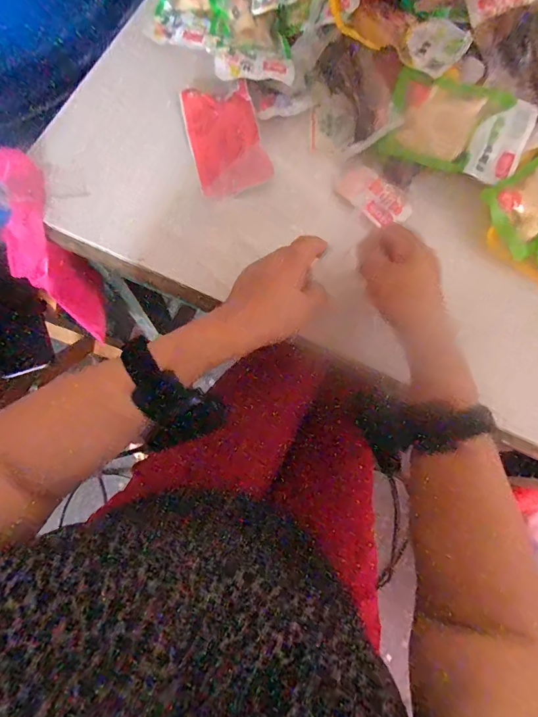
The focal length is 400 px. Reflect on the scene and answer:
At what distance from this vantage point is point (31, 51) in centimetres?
69.5

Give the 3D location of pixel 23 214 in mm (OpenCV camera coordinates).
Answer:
(-247, -144, 407)

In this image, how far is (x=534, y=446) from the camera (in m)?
0.385

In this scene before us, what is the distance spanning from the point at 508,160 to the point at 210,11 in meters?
0.359

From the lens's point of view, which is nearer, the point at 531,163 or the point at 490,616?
the point at 490,616

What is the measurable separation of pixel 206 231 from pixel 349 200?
5.85 inches

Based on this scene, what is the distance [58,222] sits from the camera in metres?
0.397

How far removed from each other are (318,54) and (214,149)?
15.6 cm

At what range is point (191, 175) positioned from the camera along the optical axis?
1.353ft

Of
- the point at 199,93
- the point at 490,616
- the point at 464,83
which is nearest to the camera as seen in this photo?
the point at 490,616

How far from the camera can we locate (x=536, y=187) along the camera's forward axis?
1.302 feet

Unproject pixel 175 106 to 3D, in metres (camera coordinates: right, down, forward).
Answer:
(-0.100, -0.270, 0.434)

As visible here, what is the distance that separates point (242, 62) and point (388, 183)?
19.0 centimetres

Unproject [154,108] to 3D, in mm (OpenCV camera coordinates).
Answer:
(-121, -266, 430)

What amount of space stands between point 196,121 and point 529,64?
0.329 m

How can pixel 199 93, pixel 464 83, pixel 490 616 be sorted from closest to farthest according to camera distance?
pixel 490 616 < pixel 464 83 < pixel 199 93

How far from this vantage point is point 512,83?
39.3cm

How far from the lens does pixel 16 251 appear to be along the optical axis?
15.98 inches

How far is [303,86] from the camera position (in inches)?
17.57

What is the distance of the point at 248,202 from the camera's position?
1.357ft

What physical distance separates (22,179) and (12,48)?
1.510 feet

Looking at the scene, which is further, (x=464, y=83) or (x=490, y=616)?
(x=464, y=83)

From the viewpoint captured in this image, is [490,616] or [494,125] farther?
[494,125]
